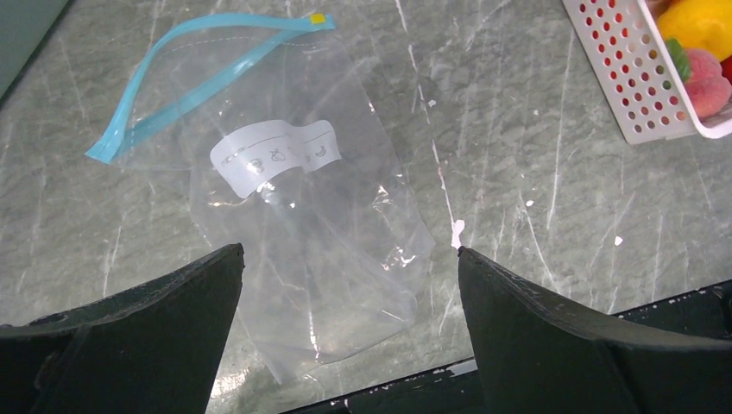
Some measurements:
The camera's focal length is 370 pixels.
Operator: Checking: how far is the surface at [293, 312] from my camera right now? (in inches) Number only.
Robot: 13.7
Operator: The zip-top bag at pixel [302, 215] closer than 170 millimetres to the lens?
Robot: no
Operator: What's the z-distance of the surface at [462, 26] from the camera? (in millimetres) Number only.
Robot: 379
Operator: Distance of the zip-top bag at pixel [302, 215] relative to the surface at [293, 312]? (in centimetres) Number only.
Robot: 9.2
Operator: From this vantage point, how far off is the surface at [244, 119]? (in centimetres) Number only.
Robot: 35.1
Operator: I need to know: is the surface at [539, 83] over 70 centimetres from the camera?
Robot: no
